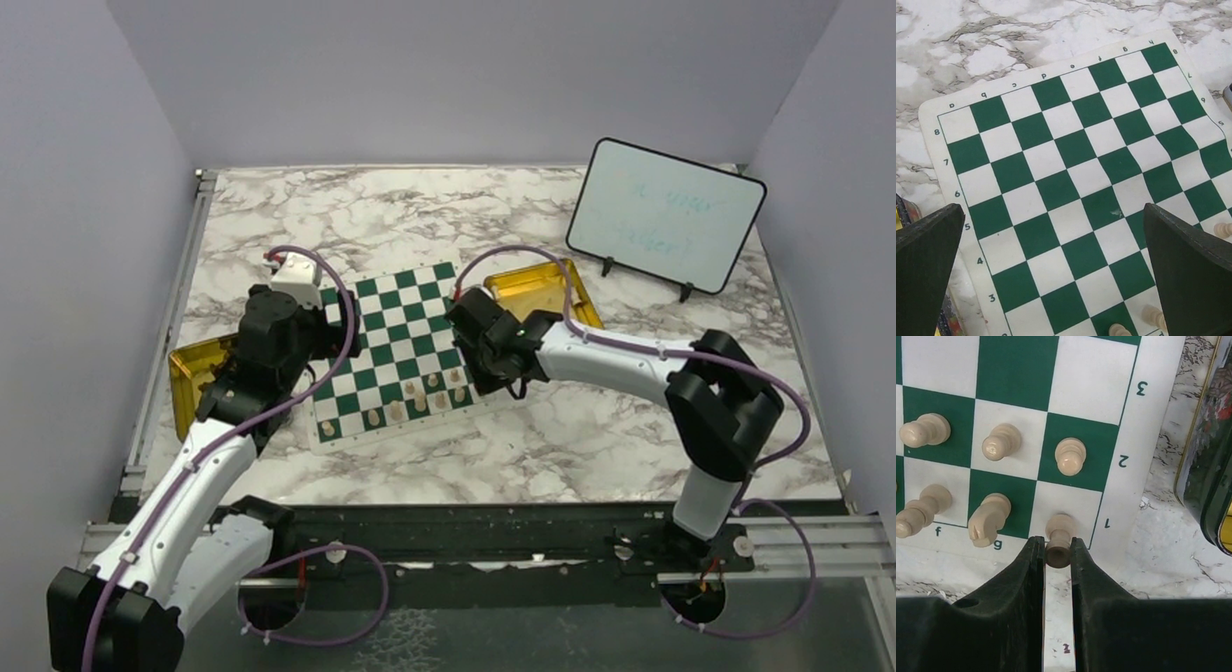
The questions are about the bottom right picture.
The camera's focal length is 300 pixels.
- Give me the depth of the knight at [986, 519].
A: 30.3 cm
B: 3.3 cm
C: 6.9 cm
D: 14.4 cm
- D
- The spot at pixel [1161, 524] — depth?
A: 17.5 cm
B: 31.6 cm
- A
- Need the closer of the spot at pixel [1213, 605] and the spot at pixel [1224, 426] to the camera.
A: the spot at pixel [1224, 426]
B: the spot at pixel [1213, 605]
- B
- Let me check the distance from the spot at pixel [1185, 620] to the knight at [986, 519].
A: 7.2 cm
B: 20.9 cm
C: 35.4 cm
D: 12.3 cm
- D
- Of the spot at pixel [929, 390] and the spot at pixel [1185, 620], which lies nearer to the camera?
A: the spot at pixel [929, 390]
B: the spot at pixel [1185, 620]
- B
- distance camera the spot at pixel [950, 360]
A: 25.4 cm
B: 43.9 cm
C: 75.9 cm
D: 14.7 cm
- D
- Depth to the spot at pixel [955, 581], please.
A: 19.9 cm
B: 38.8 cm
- A
